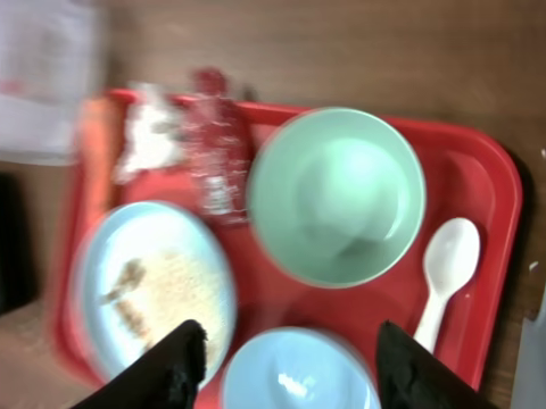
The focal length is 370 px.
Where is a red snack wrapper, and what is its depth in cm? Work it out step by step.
Pixel: (215, 124)
Edge pixels: (208, 68), (230, 224)
Apparent size = sqrt((230 - 208)^2 + (224 - 68)^2) = 158 px
Actual size: about 13.4 cm
Depth = focal length * actual size / apparent size = 370 * 13.4 / 158 = 31.4 cm
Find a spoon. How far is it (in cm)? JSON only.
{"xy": [453, 249], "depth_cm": 26.2}
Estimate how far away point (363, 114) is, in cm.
25.0
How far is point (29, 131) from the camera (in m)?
0.354
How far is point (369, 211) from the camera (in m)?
0.288
